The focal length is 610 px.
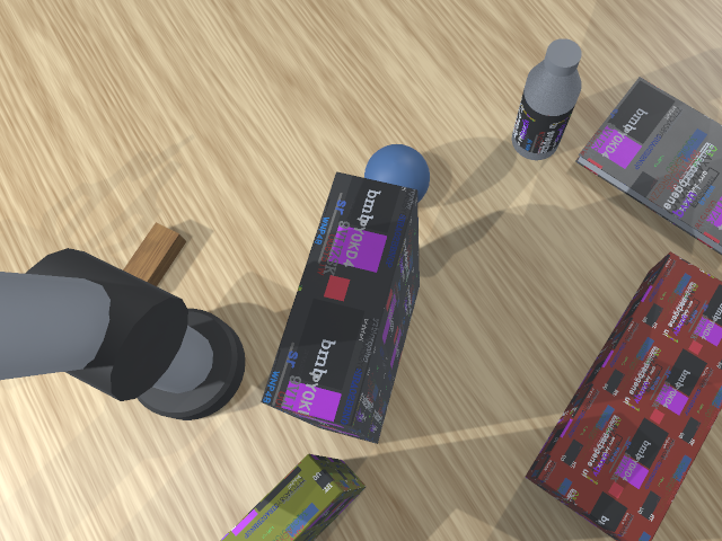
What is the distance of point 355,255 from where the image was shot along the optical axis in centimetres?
39.8

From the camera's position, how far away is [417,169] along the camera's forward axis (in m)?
0.595

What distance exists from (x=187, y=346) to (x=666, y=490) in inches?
16.12

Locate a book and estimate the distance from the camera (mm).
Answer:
(683, 165), 617 mm

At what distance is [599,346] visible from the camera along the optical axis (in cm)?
58.2

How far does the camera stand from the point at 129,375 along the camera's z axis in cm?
42.0

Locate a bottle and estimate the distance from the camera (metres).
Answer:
[547,100], 0.553 metres

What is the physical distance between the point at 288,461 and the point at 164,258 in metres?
0.237

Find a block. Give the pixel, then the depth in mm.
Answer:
(156, 254), 635 mm

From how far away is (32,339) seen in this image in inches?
13.35

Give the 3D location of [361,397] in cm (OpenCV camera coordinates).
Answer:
(0.1, 7.8, 37.9)

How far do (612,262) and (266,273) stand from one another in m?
0.352

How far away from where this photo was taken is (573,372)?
577 mm

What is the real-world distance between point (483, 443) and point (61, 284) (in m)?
0.378

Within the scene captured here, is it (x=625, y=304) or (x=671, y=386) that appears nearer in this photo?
(x=671, y=386)

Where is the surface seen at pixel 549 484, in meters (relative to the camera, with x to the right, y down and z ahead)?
(0.155, 0.175, 0.494)

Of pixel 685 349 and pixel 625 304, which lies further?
pixel 625 304

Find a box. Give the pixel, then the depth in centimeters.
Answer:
[351,310], 38.6 centimeters

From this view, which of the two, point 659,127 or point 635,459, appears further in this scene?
point 659,127

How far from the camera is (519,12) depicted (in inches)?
28.07

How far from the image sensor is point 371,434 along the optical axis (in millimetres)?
495
